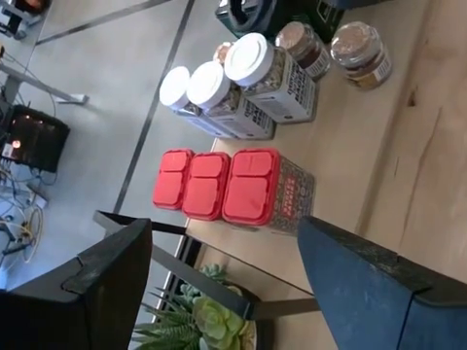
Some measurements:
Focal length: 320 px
Suppose the image were accidentally flipped horizontally. Would the red lid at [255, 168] then show up to the right or left of the end small jar at [359, 52]?
right
Suppose the left side of the image were blacked out. Would the end small jar at [359, 52] be hidden?
no
From the camera's view, to sweep the white-lidded jar at [278, 87] away from the gripper, do you sweep to the left?
no
